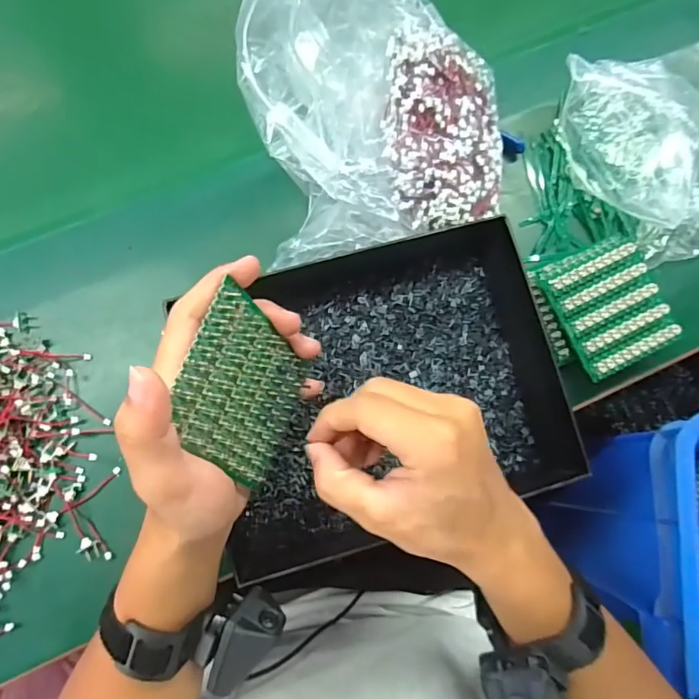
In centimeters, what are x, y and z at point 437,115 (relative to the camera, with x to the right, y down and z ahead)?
(5.9, -15.8, 35.9)

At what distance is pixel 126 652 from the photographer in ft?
0.830

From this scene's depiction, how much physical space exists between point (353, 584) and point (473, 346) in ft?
1.092

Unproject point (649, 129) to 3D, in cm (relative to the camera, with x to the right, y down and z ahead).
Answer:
(25.2, -18.3, 44.8)

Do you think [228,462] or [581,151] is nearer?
[228,462]

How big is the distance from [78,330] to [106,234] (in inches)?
3.10

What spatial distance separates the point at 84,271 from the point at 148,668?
288 millimetres

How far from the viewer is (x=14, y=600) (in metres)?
0.342

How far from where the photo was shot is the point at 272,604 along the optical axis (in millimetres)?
279

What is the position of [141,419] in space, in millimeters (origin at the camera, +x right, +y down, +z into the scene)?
(-80, 27, 189)

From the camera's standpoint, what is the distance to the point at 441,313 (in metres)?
0.381

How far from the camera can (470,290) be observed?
38.6cm

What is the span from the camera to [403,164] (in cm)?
35.2

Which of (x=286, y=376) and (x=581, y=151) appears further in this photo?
(x=581, y=151)

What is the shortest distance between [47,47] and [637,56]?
0.584 m

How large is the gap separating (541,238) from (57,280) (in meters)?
0.396

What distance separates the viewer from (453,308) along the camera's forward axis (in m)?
0.382

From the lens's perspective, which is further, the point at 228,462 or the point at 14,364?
the point at 14,364

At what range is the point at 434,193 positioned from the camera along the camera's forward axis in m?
0.360

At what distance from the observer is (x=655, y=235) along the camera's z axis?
1.449ft

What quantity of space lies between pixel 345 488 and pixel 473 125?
0.929ft

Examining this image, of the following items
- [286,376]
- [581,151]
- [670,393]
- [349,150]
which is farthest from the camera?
[670,393]

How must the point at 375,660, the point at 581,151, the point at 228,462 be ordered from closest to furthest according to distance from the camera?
the point at 228,462 → the point at 375,660 → the point at 581,151
